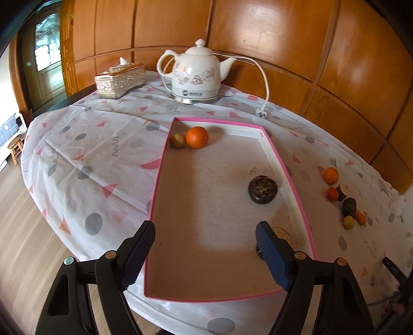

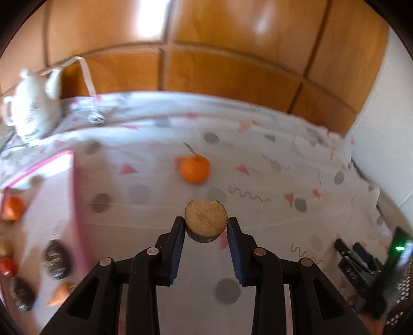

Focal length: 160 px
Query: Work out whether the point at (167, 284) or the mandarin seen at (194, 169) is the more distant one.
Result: Of the point at (167, 284) and the mandarin seen at (194, 169), the one sitting further away is the mandarin seen at (194, 169).
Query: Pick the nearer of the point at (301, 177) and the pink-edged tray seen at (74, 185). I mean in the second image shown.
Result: Between the pink-edged tray seen at (74, 185) and the point at (301, 177), the nearer to the camera turns out to be the pink-edged tray seen at (74, 185).
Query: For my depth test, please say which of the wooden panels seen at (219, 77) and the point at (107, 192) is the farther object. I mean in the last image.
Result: Looking at the wooden panels seen at (219, 77) and the point at (107, 192), the one further back is the wooden panels seen at (219, 77).
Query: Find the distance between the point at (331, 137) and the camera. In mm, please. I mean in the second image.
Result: From the lens, the point at (331, 137) is about 392 mm away.
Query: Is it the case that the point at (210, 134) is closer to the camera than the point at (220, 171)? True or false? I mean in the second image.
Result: False.
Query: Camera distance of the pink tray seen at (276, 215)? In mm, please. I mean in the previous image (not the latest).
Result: As far as I can tell, the pink tray seen at (276, 215) is 201 mm from the camera.
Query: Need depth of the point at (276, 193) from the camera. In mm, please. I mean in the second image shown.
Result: The z-distance from the camera to the point at (276, 193) is 242 mm.
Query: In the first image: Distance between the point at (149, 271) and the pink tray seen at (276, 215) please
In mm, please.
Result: Measured in 3D, the distance from the point at (149, 271) to the pink tray seen at (276, 215) is 174 mm.
